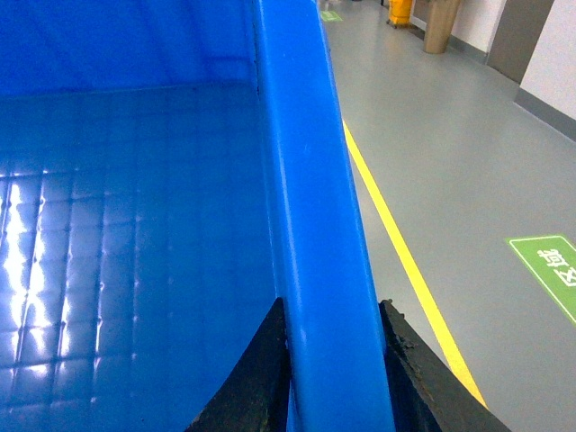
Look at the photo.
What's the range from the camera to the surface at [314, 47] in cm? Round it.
The camera is 9 cm from the surface at [314, 47].
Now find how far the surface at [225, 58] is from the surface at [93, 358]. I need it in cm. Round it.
It comes to 21 cm.
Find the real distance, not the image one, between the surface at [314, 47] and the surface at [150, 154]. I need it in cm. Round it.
Approximately 20 cm.
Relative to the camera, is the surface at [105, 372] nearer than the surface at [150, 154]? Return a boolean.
true
